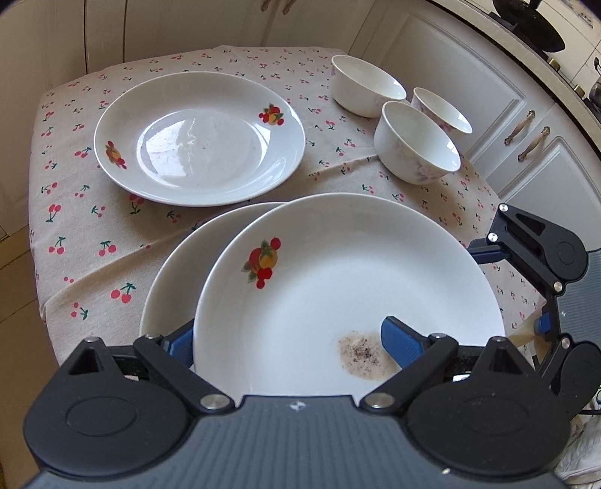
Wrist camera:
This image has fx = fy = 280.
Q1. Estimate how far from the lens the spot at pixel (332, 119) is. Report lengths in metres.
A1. 0.316 metres

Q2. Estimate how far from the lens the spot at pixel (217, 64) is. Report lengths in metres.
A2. 0.312 metres

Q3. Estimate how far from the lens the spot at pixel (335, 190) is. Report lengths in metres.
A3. 0.250 metres

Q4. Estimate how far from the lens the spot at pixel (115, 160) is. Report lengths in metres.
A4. 0.174 metres

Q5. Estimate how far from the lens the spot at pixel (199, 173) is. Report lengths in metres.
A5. 0.213 metres

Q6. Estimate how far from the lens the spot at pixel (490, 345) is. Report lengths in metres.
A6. 0.081 metres

